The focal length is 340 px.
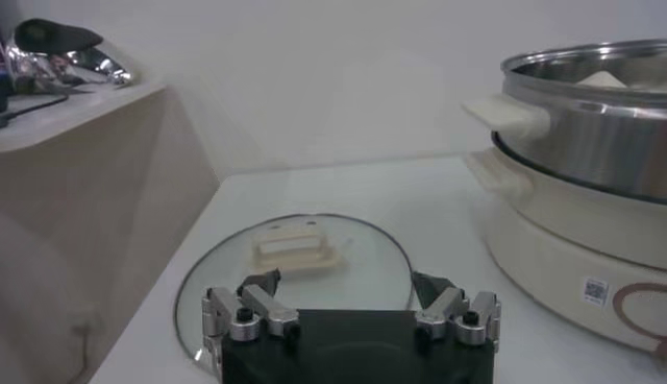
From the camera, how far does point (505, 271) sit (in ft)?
1.253

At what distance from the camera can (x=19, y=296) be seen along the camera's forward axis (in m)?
0.887

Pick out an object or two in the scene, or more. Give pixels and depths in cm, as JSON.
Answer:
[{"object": "cover", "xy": [365, 261], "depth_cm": 43.2}]

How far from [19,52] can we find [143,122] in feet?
0.654

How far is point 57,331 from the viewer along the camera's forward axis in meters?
0.947

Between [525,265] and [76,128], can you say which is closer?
[525,265]

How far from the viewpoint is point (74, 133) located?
0.680m

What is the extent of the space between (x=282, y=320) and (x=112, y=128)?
0.701 metres

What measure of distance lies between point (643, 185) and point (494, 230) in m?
0.179

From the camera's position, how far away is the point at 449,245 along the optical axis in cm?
44.7

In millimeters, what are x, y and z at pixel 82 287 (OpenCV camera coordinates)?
(-646, 240, 869)

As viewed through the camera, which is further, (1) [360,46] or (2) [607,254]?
(1) [360,46]

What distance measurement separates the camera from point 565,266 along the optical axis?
302 millimetres

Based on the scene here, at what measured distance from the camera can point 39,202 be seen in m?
0.755

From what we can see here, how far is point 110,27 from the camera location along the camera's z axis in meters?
0.594

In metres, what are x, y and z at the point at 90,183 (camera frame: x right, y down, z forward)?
(-0.528, -0.022, 0.732)

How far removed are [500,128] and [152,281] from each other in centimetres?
87.0

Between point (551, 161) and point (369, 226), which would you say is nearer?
point (551, 161)
